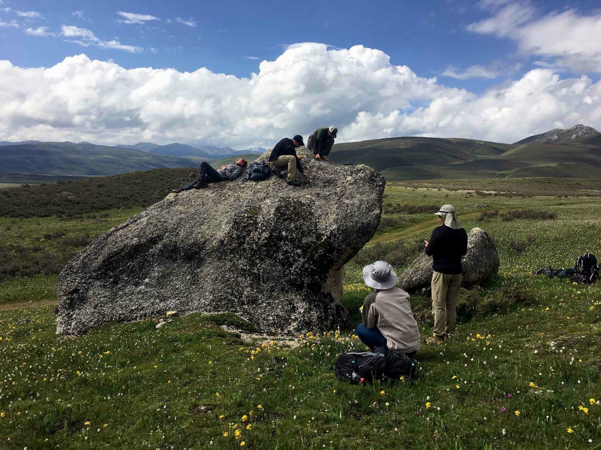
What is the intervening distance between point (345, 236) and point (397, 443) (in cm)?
988

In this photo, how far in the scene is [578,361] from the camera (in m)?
8.05

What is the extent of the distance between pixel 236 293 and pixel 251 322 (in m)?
1.63

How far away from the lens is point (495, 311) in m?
14.2

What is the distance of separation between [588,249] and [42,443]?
33.6 metres

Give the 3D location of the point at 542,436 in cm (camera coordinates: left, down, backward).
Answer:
(-398, 349, -565)

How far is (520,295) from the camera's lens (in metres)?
14.6

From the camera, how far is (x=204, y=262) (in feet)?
53.6

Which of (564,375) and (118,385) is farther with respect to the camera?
(118,385)

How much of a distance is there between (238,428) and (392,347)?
3.99 m

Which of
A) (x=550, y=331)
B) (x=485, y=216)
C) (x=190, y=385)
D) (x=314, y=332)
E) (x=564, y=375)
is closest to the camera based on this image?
(x=564, y=375)

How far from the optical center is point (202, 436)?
22.3 feet

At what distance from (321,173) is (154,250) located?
9.52 meters

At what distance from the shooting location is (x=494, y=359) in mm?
8898

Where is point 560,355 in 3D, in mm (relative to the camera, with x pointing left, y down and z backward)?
(-6533, 3300, -8625)

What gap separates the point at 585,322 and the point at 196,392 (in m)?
12.1

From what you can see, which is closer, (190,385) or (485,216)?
(190,385)

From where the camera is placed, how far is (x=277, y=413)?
24.4ft

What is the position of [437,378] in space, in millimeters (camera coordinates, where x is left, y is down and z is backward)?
(-3223, 3627, -8086)

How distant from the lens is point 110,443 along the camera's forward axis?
6906mm

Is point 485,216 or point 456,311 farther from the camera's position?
point 485,216

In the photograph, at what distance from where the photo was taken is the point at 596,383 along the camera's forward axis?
22.9ft

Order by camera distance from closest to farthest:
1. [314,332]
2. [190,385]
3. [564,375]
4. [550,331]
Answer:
[564,375], [190,385], [550,331], [314,332]
